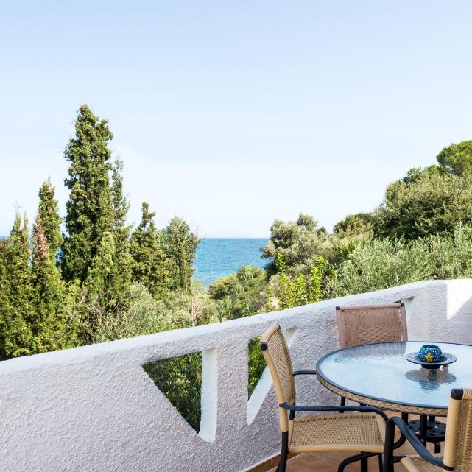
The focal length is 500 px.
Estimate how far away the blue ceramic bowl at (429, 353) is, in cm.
228.1
